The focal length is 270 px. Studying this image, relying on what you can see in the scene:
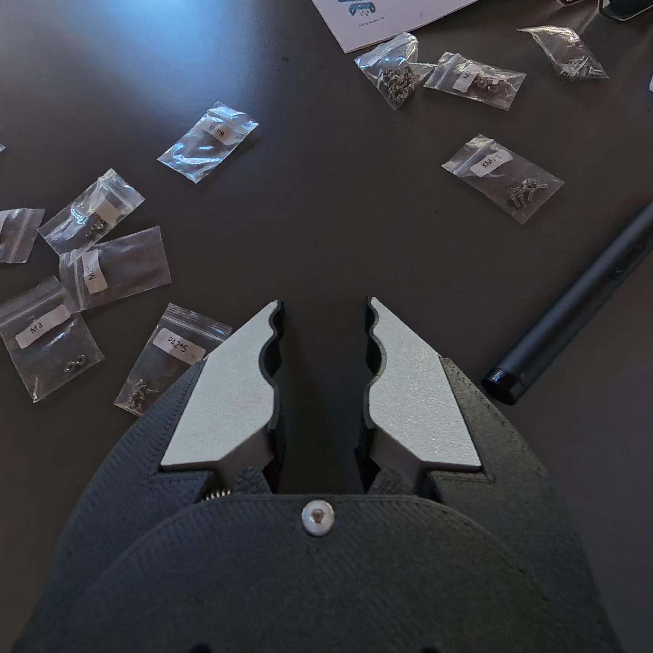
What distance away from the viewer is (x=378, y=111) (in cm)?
19.3

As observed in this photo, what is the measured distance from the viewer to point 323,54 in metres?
0.212

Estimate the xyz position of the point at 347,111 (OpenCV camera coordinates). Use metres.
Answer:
(0.015, -0.152, 0.194)

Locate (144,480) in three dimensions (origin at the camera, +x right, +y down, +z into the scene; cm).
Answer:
(-4.0, 3.4, 6.0)

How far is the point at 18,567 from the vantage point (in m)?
0.123

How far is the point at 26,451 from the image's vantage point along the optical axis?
0.137 metres

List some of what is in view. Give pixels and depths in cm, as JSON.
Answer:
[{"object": "dark table", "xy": [318, 212], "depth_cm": 17.1}, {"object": "white booklet", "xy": [388, 17], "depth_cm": 22.1}]

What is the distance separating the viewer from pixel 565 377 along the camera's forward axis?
0.137m

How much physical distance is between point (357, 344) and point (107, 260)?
0.524 feet

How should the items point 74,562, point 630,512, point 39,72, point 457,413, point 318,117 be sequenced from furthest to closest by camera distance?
point 39,72, point 318,117, point 630,512, point 457,413, point 74,562

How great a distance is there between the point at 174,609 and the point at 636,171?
11.29 inches

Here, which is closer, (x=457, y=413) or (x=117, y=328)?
(x=457, y=413)

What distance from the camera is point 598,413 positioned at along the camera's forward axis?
0.131m

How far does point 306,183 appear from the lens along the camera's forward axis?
0.581 ft

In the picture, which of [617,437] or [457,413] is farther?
[617,437]

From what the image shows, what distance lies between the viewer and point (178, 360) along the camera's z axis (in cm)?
14.8

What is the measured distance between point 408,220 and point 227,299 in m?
0.118

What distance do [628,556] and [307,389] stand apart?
15.2 cm
